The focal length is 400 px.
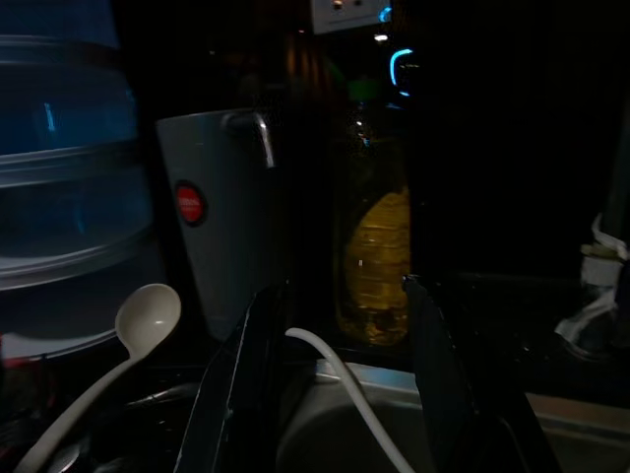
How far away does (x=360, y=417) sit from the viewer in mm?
369

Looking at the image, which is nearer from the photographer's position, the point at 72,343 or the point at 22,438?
the point at 22,438

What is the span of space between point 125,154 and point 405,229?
1.034 ft

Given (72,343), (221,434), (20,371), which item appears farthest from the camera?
(72,343)

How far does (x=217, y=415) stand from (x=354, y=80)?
33.7cm

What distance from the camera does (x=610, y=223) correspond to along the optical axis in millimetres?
325

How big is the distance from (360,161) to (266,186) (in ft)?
0.308

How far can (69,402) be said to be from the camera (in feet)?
1.100

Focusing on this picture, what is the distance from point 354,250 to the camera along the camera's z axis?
41.4 cm

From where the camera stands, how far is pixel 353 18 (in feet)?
1.297

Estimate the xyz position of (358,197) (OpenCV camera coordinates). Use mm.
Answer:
(40, -31, 392)

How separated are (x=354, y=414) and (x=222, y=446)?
34.5cm

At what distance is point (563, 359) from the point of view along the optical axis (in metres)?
0.362

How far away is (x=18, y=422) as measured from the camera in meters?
0.292

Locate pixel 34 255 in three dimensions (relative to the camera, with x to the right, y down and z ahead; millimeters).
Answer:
(-288, 28, 396)

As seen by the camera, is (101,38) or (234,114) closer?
(234,114)

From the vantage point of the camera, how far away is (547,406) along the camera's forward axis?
33.8cm

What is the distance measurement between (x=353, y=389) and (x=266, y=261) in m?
0.151

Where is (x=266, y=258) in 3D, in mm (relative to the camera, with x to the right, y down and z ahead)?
(-53, 31, 400)

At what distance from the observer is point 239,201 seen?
0.373 m

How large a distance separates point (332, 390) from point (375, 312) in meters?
0.090

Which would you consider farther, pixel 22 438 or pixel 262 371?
pixel 22 438

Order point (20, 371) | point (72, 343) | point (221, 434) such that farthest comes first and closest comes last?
1. point (72, 343)
2. point (20, 371)
3. point (221, 434)
